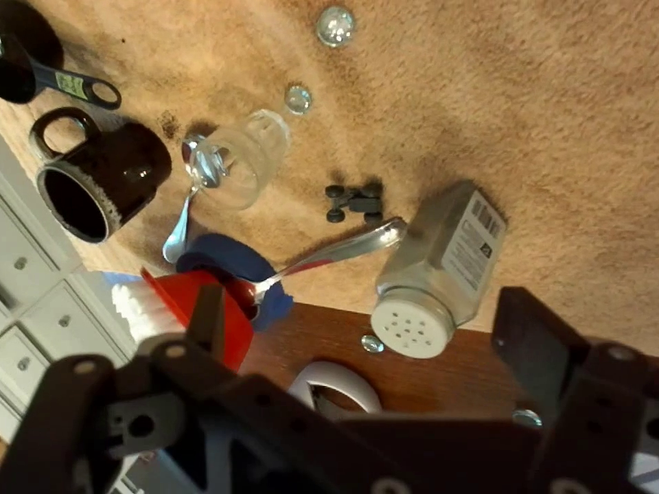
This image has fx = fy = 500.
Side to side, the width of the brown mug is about 4.1 inches.
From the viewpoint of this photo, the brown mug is 15.2 inches away.
